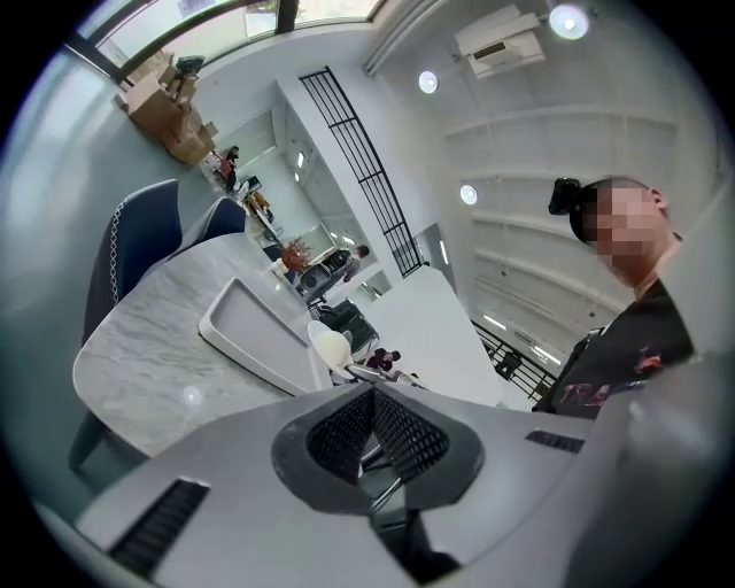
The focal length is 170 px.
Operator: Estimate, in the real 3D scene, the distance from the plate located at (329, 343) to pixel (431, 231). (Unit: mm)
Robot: 5789 mm.
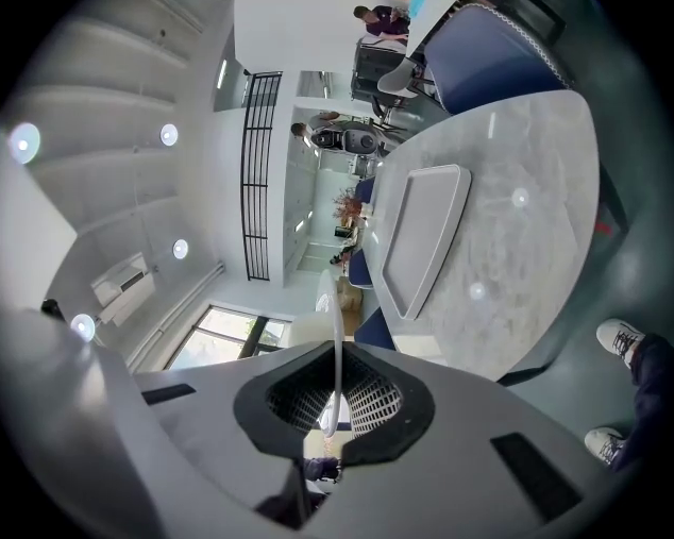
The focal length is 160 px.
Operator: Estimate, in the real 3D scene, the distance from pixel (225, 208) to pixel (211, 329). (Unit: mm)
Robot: 3435 mm.
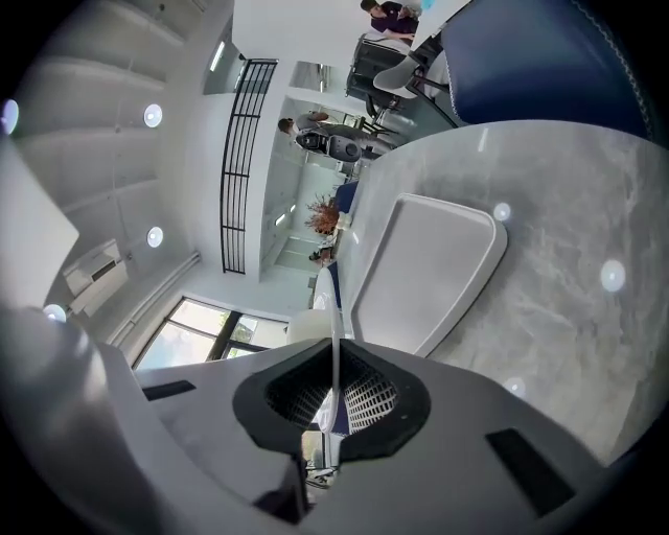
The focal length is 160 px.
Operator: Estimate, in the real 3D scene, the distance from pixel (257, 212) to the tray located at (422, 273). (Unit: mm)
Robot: 4534 mm.
